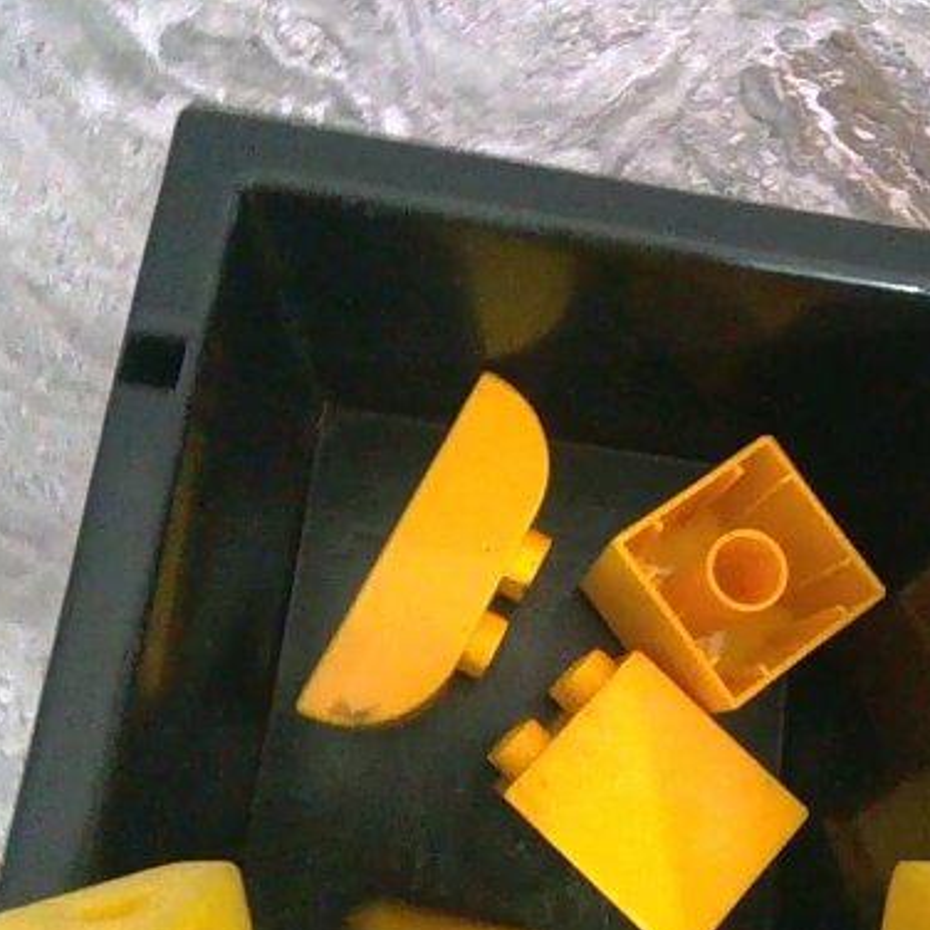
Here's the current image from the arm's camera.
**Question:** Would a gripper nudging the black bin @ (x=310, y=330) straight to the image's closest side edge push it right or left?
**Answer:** left

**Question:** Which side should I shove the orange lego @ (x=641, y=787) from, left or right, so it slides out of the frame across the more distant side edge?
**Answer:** right

